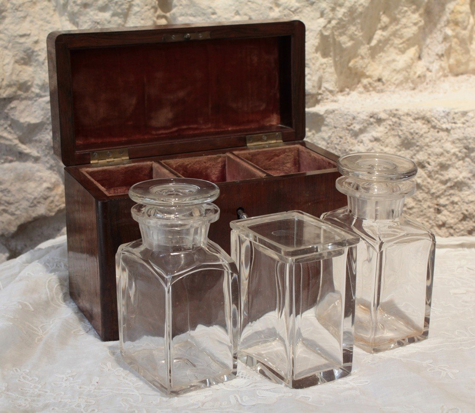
Where along the depth axis is the clear glass stopper seen at (174, 192), counting from the camera? approximately 77.3 centimetres
distance from camera to the square glass bottle seen at (177, 288)? approximately 76.0 centimetres
In terms of distance to the camera, which is greater: the wooden tea box seen at (178, 132) or the bottle without stopper seen at (295, 297)? the wooden tea box
Which object lies further away from the lens, the surface at (37, 182) or the surface at (79, 66)? the surface at (37, 182)
Of the surface at (103, 215) and the surface at (224, 56), is the latter farther from the camera? yes
